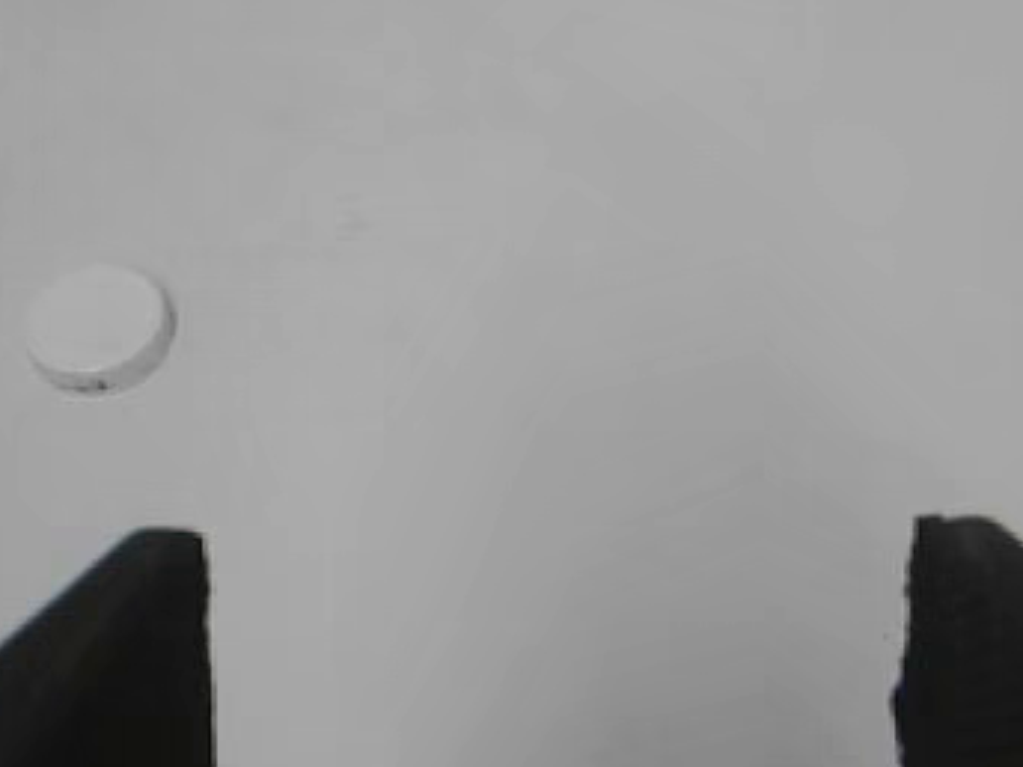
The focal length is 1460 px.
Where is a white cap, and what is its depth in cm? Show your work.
Pixel: (102, 325)
Edge pixels: (28, 328), (173, 328)
Size in pixels = 173 - 28 = 145 px
Physical size ~ 4.0 cm
Distance = focal length * physical size / size in pixels = 1460 * 4.0 / 145 = 40.3 cm
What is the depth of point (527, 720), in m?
0.35
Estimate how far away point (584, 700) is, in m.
0.35
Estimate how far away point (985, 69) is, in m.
0.49
